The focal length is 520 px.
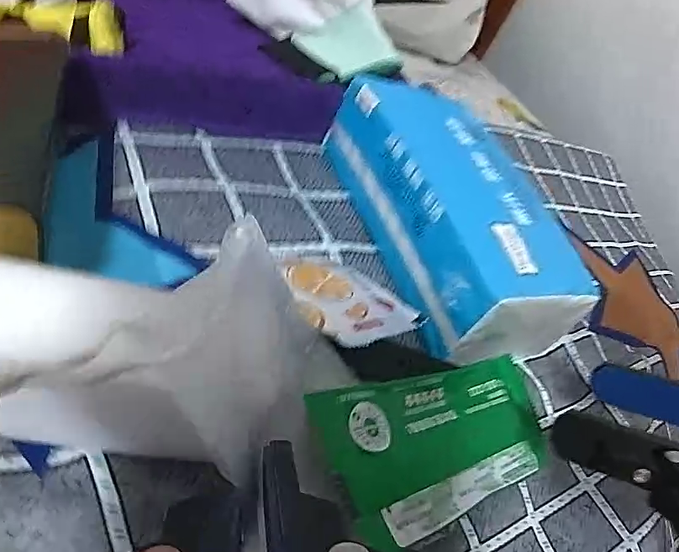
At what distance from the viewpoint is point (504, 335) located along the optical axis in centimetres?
22.6

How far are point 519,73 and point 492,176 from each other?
59.6 centimetres

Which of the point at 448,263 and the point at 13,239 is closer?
the point at 13,239

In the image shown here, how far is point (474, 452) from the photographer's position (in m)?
0.18

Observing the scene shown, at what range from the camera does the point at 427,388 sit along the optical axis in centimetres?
18.6

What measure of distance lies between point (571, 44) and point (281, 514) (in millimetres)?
774

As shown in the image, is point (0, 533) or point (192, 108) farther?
point (192, 108)

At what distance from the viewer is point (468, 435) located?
183 millimetres

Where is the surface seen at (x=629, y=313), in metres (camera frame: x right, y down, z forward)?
(0.230, 0.023, 0.359)

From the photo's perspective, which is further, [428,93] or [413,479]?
[428,93]

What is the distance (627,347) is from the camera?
32.1cm

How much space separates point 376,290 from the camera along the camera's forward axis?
0.22 m

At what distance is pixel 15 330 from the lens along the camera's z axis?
97 mm

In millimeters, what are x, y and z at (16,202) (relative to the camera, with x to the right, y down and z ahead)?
(-87, -22, 121)

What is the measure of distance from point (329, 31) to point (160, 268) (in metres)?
0.25

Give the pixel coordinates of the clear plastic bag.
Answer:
[172, 347]

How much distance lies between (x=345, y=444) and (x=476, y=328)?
3.44 inches

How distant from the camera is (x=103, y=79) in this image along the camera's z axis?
224mm
